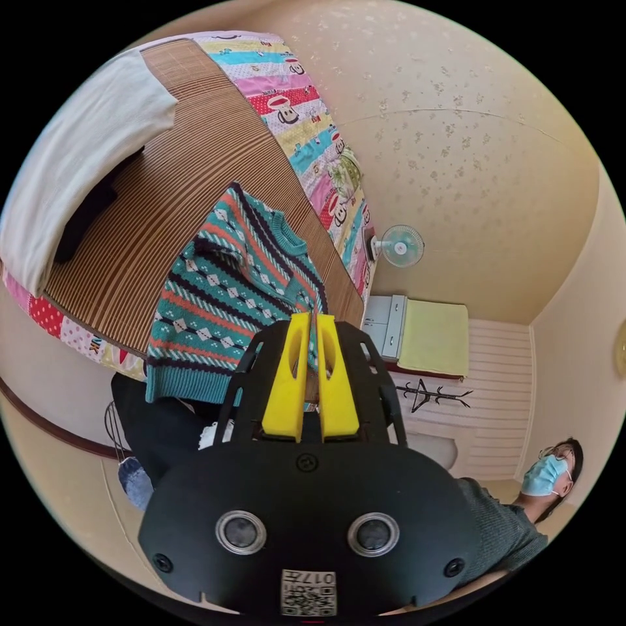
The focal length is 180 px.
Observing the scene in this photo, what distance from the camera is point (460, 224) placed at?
1.110 metres

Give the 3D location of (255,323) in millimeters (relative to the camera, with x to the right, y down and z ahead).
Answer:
(-172, 13, 515)

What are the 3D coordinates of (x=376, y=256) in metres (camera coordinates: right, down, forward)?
(0.547, -0.552, 1.520)

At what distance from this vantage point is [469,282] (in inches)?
63.90

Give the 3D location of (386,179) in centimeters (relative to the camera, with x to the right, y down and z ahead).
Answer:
(52.5, -102.2, 105.7)

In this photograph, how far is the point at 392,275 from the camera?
206.8 cm

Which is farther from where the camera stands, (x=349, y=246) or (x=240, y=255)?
(x=349, y=246)

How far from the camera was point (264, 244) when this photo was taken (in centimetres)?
50.7

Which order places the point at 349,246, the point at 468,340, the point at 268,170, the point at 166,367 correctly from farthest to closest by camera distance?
the point at 468,340
the point at 349,246
the point at 268,170
the point at 166,367

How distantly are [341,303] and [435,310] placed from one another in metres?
1.859

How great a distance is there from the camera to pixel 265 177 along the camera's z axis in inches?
18.92

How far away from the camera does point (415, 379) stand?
215.7 centimetres

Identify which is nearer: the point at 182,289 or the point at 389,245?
the point at 182,289

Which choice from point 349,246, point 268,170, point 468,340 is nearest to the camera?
point 268,170

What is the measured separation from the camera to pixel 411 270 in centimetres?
187.0

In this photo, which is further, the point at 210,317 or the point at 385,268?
the point at 385,268

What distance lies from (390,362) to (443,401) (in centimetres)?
93.6

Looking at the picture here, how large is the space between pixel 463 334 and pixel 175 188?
2.828 meters

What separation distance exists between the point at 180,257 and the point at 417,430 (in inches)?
109.15

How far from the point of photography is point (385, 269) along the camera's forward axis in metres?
2.018

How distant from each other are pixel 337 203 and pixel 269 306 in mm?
768

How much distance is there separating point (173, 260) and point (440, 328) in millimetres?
2632

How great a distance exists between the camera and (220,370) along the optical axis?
41.9cm
